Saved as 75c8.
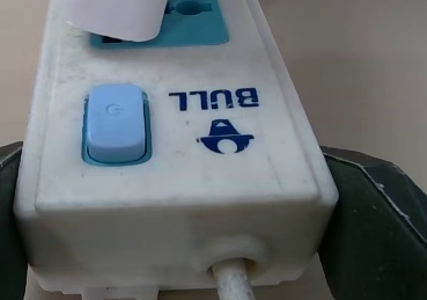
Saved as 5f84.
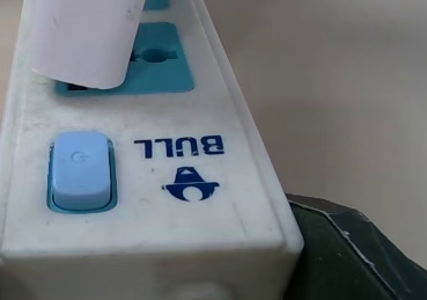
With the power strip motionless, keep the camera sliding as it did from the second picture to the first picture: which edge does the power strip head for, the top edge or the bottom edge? the top edge
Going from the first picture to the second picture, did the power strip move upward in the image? no
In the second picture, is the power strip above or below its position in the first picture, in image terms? below
